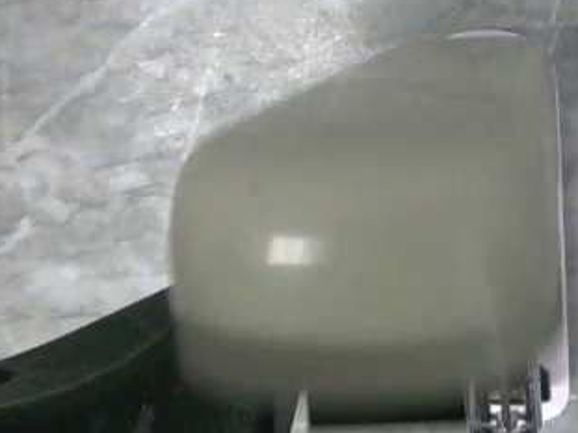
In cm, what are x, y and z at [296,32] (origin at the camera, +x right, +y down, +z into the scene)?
(0.2, -3.8, 16.8)

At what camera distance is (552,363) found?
0.203 m

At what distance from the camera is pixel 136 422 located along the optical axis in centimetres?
8.4

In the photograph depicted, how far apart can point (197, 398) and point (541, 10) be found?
0.098 meters

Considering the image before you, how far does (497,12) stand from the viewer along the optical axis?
153 mm

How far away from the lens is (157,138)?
0.193 metres

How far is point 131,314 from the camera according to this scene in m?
0.108

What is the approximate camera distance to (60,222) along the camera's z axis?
8.45 inches

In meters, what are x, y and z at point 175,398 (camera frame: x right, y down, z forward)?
(-0.011, 0.019, 0.093)

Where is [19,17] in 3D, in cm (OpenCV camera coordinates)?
(-5.4, -4.2, 18.3)

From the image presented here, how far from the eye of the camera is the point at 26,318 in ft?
0.782

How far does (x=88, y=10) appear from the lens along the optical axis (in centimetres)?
17.8

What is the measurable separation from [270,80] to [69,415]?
0.113 meters

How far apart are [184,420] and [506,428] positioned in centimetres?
10.5

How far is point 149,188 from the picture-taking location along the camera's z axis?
0.663ft

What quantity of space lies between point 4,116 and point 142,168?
0.032 m
